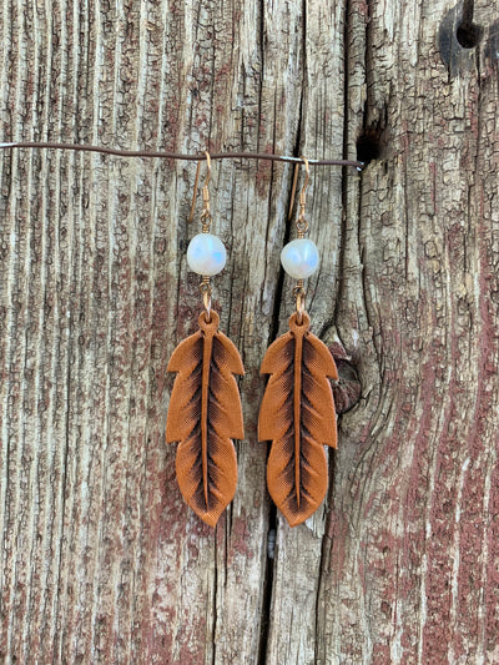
Operator: longest dimension the leather feather earring at (x=203, y=388)
Answer in centimeters. Round it. Leave out the unit.
Robot: 9
Operator: How wide is the white pearl bead at (x=206, y=255) from the gripper's point of view, in centimeters? Round it. Leave out the unit.
Robot: 1
Operator: I want to know how far the leather feather earring at (x=203, y=388) is from the camera. Answer in centimeters. Round it. Leave out the unit.
Robot: 22
